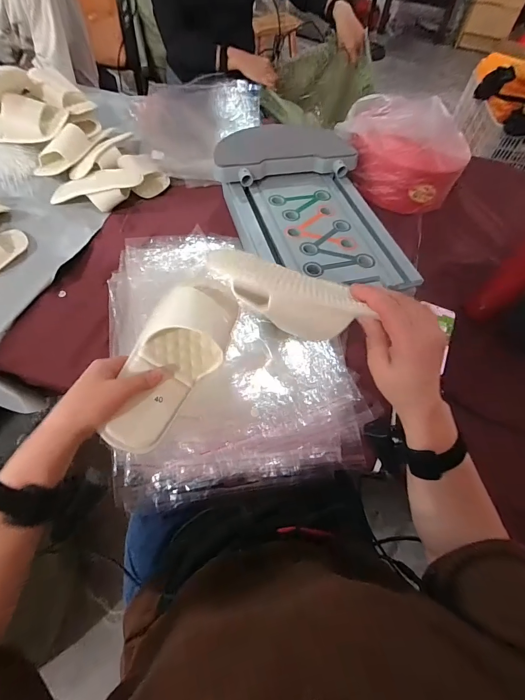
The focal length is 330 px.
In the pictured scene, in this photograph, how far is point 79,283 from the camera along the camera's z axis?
662mm

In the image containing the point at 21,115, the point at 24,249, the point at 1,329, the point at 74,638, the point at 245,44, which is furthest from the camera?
the point at 245,44

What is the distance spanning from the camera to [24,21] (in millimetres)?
1007

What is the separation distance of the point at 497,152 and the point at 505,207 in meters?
1.797

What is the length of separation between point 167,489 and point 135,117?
1.087 metres

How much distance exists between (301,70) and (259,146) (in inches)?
27.31

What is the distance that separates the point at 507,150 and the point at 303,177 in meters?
2.197

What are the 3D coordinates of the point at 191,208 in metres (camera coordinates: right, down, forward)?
(-0.181, -0.361, 0.831)

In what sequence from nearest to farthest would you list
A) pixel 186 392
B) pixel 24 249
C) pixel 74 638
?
1. pixel 186 392
2. pixel 24 249
3. pixel 74 638

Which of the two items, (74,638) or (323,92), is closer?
(74,638)

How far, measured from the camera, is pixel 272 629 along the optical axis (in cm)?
25.7

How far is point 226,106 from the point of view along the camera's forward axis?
101.0 centimetres

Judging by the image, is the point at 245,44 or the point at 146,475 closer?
the point at 146,475

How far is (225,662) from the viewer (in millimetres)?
233

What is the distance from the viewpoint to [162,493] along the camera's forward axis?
463mm

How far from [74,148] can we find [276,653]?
3.422 feet

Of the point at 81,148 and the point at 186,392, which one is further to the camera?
the point at 81,148

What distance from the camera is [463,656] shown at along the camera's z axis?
0.751ft

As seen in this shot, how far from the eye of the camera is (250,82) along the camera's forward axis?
1.073m

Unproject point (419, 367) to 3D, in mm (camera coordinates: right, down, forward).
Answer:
(148, 16, 307)

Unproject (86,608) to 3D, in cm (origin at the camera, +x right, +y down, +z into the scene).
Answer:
(-50.1, 73.5, 92.7)

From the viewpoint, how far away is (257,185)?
75.8 cm

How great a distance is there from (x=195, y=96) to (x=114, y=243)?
0.638 meters
